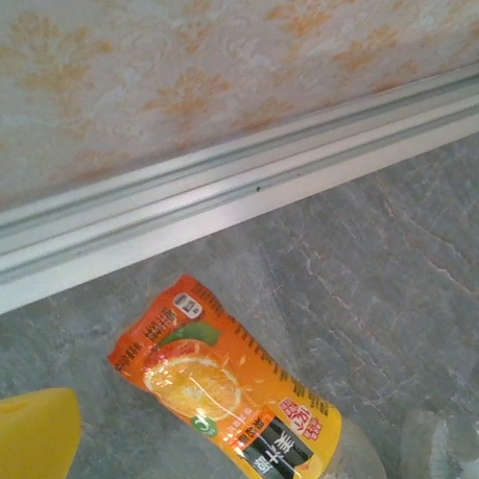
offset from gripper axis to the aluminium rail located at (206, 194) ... Left: 5.4 centimetres / down: 2.5 centimetres.
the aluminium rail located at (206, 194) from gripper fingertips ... 22.7 centimetres.
